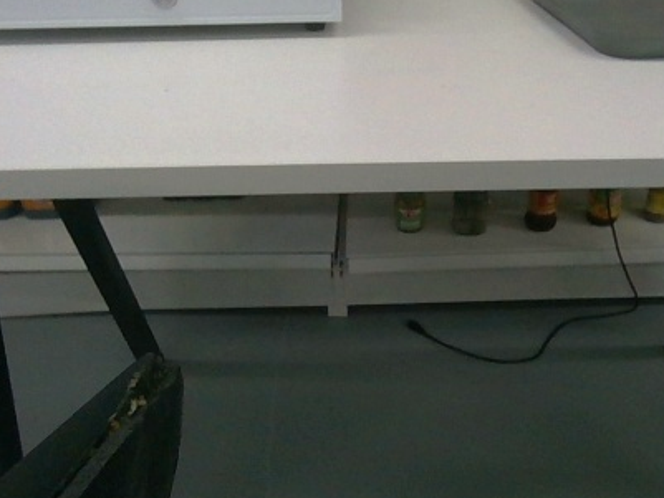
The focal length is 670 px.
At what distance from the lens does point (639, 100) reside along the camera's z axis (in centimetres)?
46.3

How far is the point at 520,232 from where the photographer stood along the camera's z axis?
1.38 meters

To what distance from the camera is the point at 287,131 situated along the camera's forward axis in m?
0.43

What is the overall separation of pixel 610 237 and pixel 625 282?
0.10m

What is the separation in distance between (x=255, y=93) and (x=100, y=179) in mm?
138

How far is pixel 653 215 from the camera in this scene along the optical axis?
4.584ft

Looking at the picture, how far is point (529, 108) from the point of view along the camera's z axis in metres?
0.46

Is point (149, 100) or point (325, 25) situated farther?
point (325, 25)

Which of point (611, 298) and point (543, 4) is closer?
point (543, 4)

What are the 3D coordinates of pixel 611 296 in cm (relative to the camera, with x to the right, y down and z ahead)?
(59.2, 10.2, 138.9)

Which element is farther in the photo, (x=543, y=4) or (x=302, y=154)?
(x=543, y=4)

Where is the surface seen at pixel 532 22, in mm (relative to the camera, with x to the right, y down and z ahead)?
(198, -227, 645)

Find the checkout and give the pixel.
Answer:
(340,106)

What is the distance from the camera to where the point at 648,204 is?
4.598ft

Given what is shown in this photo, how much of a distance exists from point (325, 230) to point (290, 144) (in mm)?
998

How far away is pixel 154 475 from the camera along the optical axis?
0.10 meters

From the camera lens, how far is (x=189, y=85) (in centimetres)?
50.1

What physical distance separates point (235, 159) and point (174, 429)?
0.31 m
